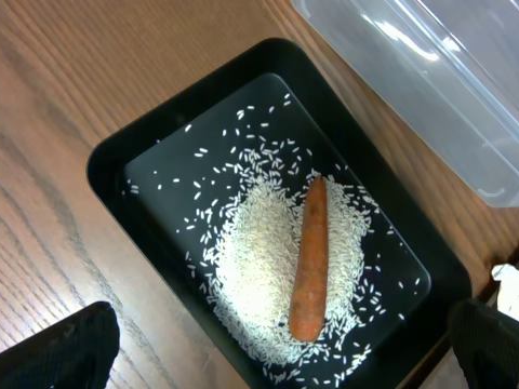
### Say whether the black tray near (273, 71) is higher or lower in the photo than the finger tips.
higher

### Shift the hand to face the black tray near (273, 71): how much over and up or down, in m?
0.007 left, then 0.034 up

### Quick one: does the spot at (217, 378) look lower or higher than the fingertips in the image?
lower

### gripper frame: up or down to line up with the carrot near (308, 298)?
down

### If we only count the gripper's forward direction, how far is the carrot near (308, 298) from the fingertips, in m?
0.132

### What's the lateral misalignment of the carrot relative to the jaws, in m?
0.021 right

